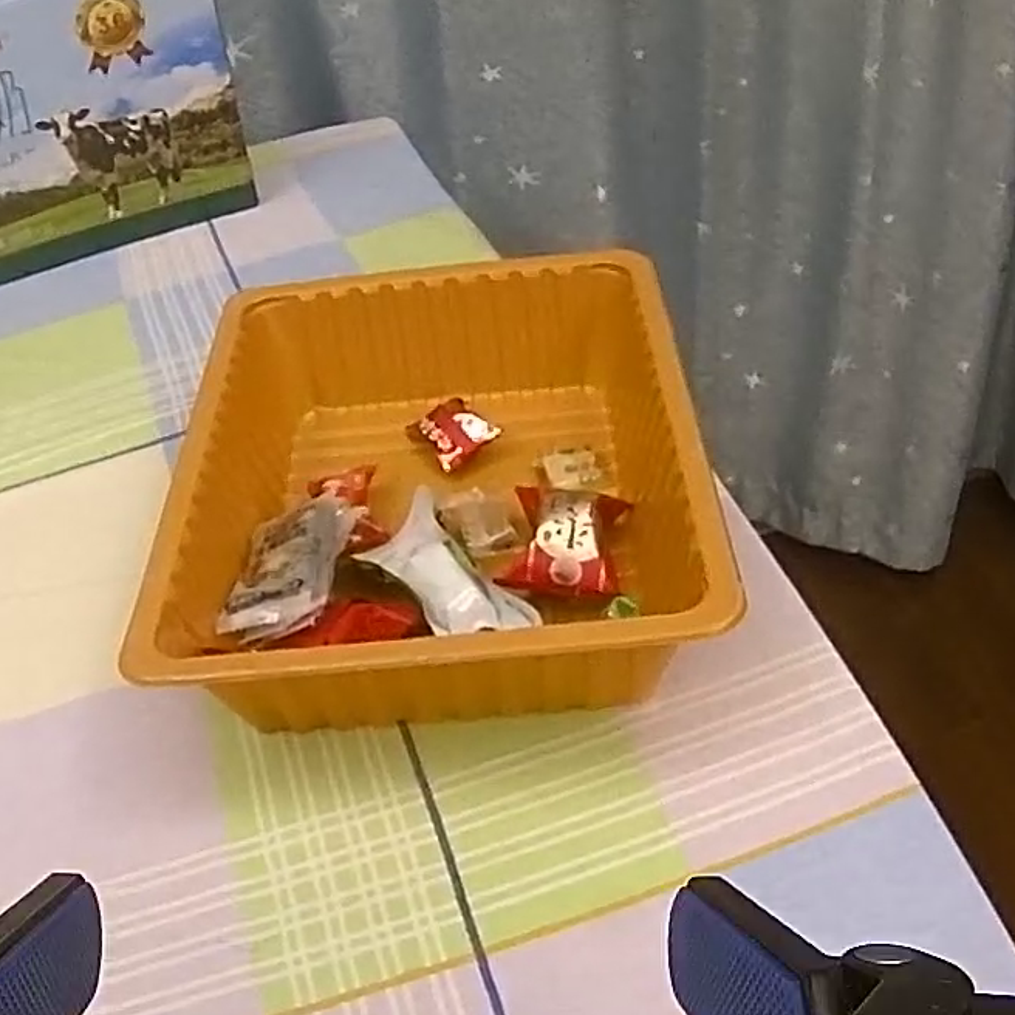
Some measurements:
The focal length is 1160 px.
Measured from the camera, the dark red snack packet at <563, 557> is 0.458 metres away.
The real-world width of the orange tray is close to 0.213 metres.
Measured from the camera, the farther of the blue milk carton box and the orange tray is the blue milk carton box.
